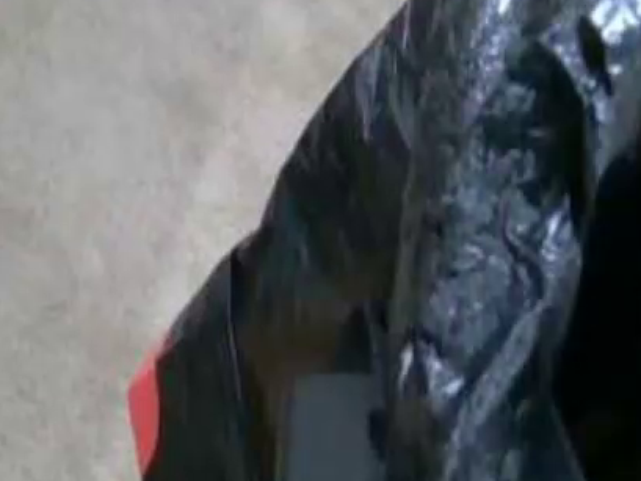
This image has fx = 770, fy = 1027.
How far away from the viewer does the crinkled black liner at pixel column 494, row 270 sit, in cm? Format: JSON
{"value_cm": 10.2}
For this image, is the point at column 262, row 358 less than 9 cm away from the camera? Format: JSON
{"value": false}
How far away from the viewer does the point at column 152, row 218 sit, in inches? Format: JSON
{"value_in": 24.7}
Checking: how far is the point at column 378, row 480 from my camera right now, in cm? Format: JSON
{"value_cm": 10.4}
